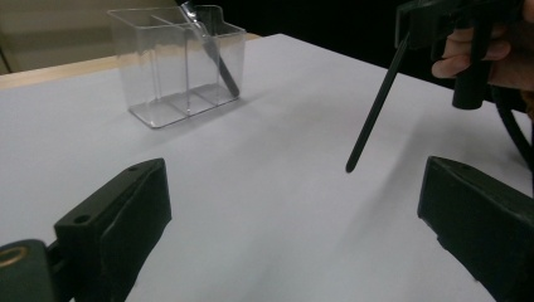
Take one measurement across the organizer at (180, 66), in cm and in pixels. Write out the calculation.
Physical size ~ 13.1 cm
Opposite edges: (120, 71), (243, 50)
Size in pixels = sqrt((243 - 120)**2 + (71 - 50)**2) = 125 px
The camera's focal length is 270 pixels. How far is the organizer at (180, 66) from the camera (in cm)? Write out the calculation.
Depth = focal length * physical size / size in pixels = 270 * 13.1 / 125 = 28.3 cm
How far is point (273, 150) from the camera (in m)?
0.28
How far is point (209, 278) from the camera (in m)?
0.17
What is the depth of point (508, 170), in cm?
30.4
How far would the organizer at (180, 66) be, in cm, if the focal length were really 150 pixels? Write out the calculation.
Depth = focal length * physical size / size in pixels = 150 * 13.1 / 125 = 15.7 cm
